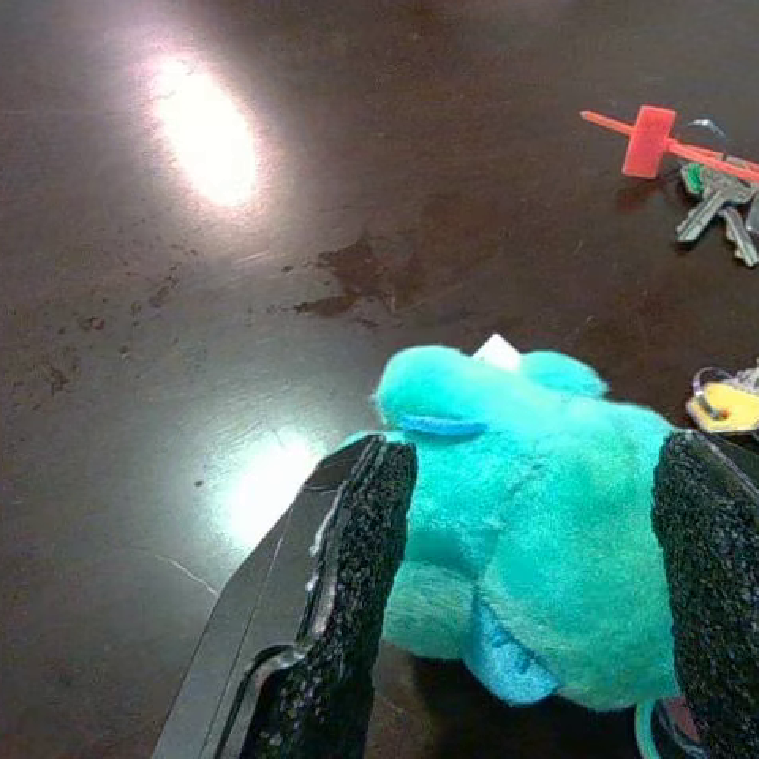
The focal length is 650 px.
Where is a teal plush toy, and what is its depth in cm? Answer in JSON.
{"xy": [528, 581], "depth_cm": 12.3}
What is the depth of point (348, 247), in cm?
21.7
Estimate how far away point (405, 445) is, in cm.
10.5
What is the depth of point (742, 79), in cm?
26.2
